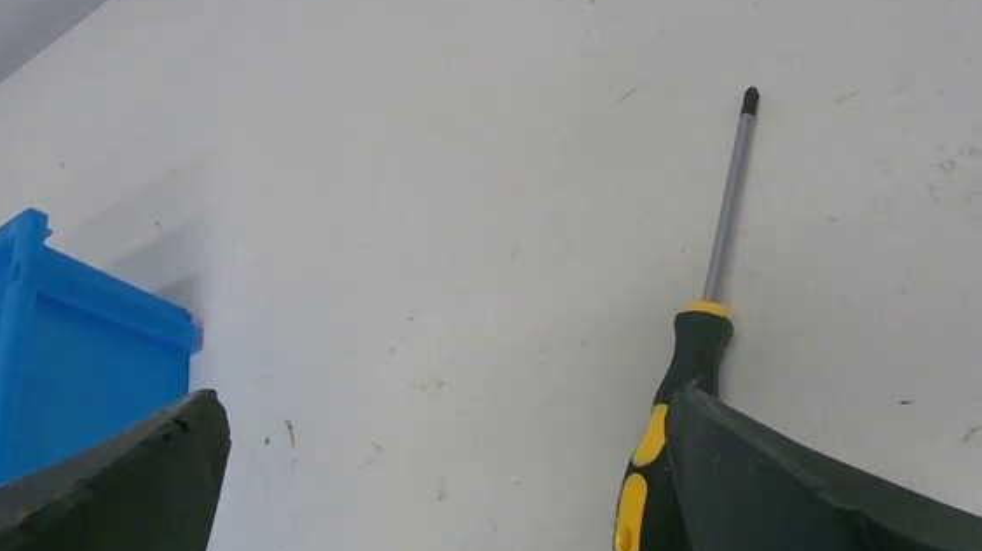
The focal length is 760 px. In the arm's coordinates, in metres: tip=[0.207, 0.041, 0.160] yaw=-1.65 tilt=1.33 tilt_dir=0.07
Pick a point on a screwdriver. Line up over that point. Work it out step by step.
Screwdriver: at (653, 548)
Going straight down, the gripper lands at: (652, 499)
Error right in the image ≈ -0.002 m
Error up in the image ≈ -0.015 m
Image right, in the arm's axes = (cos(yaw), sin(yaw)) = (cos(-1.65), sin(-1.65)) = (-0.079, -0.997)
Image up, in the arm's axes = (-sin(yaw), cos(yaw)) = (0.997, -0.079)
Move = error right * image right + error up * image up = -0.002 * (-0.079, -0.997) + (-0.015) * (0.997, -0.079) = (-0.015, 0.003) m
Target = tip + move = (0.207, 0.041) + (-0.015, 0.003) = (0.192, 0.044) m
Length of the move = sqrt((-0.015)^2 + 0.003^2) = 0.015 m
Lined up already (within 0.02 m)? 0.015 < 0.02, so yes
